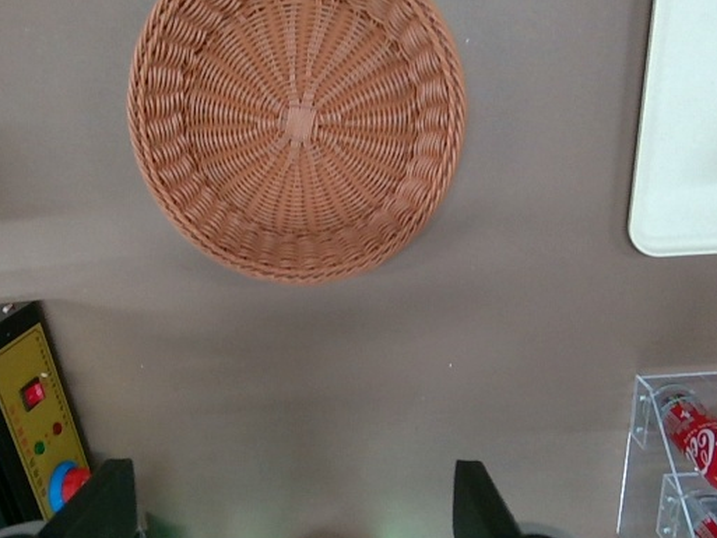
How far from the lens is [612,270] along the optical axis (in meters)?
0.568

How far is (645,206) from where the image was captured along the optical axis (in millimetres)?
545

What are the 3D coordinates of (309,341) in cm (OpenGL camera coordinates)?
(-5.4, -8.1, -59.6)

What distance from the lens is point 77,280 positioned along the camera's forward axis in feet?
1.894

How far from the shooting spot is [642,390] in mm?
606

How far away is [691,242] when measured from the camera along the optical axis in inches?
21.88

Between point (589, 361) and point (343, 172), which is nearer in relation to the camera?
point (343, 172)

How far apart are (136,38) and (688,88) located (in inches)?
20.12

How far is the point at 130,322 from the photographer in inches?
23.27

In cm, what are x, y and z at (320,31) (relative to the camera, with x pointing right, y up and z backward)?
(-3.4, 21.3, -49.4)

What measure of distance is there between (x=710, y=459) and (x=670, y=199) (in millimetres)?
250

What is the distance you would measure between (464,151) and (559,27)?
0.133 metres

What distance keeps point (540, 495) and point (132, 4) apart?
2.266ft

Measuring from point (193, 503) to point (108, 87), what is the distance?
1.627 feet

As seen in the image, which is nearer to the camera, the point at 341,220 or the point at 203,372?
the point at 341,220

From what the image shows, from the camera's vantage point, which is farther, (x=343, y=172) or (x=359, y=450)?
(x=359, y=450)

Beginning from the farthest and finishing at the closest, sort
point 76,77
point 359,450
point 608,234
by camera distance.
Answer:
point 359,450, point 608,234, point 76,77

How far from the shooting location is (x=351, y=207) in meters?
0.537

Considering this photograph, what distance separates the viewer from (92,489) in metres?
0.123

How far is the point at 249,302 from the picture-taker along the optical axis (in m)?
0.583

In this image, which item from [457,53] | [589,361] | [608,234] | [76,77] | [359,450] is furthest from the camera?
[359,450]

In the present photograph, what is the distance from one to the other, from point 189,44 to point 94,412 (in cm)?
43.1

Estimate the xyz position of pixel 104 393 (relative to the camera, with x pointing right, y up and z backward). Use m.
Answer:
(-0.299, -0.146, -0.618)
